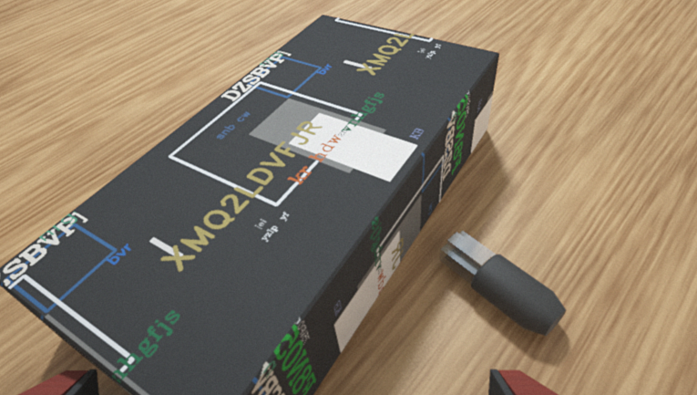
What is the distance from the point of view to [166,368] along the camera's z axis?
4.33 inches

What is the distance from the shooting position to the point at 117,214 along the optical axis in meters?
0.14

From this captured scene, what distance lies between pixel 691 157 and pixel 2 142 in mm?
328

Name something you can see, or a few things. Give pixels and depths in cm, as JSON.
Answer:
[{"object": "plug", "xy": [503, 284], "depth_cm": 15.0}, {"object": "box", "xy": [262, 221], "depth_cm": 13.8}]

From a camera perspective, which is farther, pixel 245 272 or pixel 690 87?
pixel 690 87

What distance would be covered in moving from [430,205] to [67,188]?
16.6 centimetres

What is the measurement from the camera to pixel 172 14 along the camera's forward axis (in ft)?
1.09

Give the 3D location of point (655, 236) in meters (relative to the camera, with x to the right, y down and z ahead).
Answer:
(0.111, 0.014, 0.170)

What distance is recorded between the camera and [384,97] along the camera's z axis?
17.4 cm

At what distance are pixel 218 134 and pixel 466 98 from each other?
3.59 inches

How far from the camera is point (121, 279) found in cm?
12.8

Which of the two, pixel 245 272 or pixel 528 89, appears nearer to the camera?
pixel 245 272

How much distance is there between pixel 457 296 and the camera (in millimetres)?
161

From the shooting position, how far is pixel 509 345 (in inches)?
5.82

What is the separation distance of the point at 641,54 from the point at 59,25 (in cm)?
37.7

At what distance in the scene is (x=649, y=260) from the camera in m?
0.16

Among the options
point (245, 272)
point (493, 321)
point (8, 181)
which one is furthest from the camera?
point (8, 181)

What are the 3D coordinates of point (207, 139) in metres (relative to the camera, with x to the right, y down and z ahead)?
(-0.050, -0.021, 0.167)
